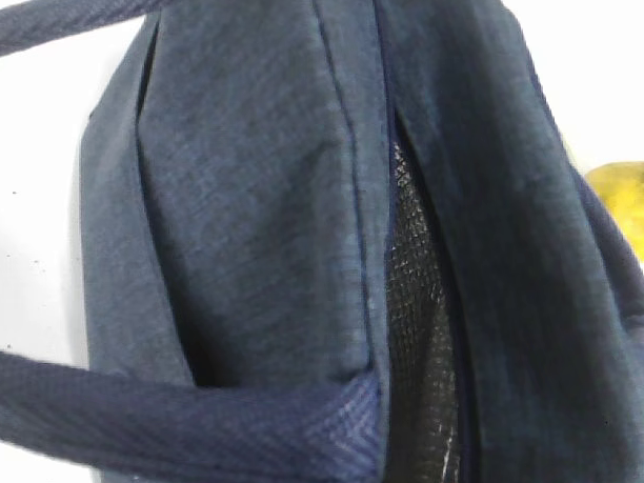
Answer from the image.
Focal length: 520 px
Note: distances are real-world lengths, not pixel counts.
Compute the norm of the vector from the point at <46, 201> to the point at <12, 333>. Roughly is fine. Use a full sentence.
Answer:
The distance separating the point at <46, 201> and the point at <12, 333> is roughly 3 inches.
I'd like the distance from the camera to the point at <33, 126>. Roughly is fine. Use a full sentence.
Answer:
From the lens, the point at <33, 126> is about 11 inches away.
dist the point at <39, 285> to the point at <590, 19>? Roughly is fine. Use a full sentence.
Answer:
The distance separating the point at <39, 285> and the point at <590, 19> is roughly 18 inches.
distance from the point at <36, 197> to the point at <33, 302>? Roughly is fine. Use a full sentence.
Answer:
The actual distance between the point at <36, 197> and the point at <33, 302> is close to 2 inches.
how far away is the point at <33, 302> from the camera in this shot
Roughly is fine. Use a full sentence.
Answer:
The point at <33, 302> is at a depth of 10 inches.
For the point at <590, 19> and the point at <46, 201>, how much farther from the camera is the first? Roughly is fine. Use a full sentence.
Answer:
The range offset of the point at <590, 19> beyond the point at <46, 201> is 7 inches.
